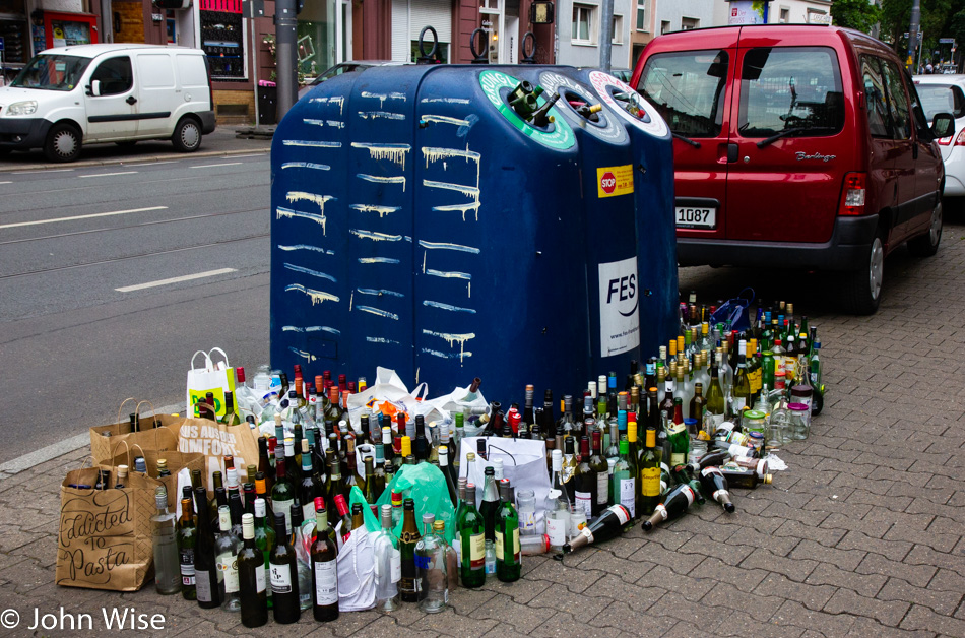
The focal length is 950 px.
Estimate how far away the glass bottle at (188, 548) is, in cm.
369.7
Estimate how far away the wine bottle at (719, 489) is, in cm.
452.3
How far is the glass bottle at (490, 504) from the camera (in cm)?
393.0
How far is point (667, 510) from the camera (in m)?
4.328
